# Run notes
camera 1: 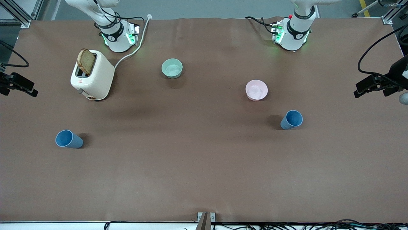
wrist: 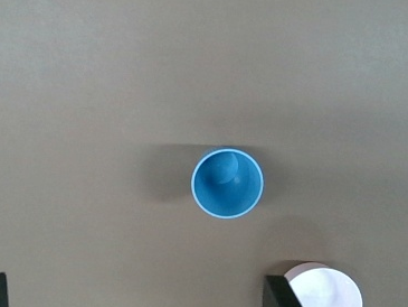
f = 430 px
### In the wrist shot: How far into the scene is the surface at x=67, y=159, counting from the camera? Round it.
approx. 23 inches

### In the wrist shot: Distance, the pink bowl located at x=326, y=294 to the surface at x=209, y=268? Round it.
approx. 7 inches

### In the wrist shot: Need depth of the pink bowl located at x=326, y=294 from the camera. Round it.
approx. 26 inches

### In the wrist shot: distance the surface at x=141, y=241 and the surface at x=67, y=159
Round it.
approx. 6 inches

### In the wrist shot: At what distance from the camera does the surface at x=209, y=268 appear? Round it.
approx. 25 inches

